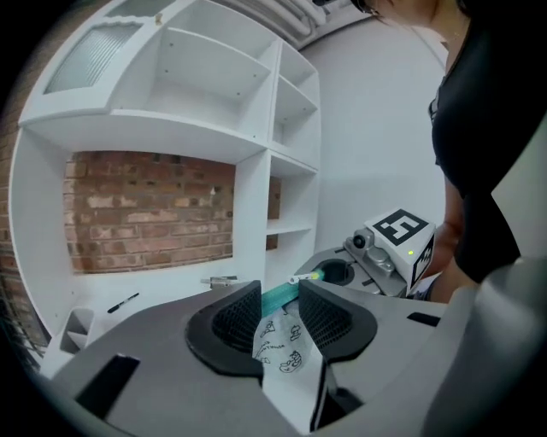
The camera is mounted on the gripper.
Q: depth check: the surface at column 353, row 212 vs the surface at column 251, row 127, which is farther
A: the surface at column 353, row 212
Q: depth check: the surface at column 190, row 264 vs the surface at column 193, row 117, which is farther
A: the surface at column 190, row 264
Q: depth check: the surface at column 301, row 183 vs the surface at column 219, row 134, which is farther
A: the surface at column 301, row 183
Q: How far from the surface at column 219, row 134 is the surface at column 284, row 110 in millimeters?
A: approx. 472 millimetres
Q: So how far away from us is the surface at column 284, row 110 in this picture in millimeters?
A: approx. 545 millimetres
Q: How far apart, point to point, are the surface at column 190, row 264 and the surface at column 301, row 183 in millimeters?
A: approx. 651 millimetres
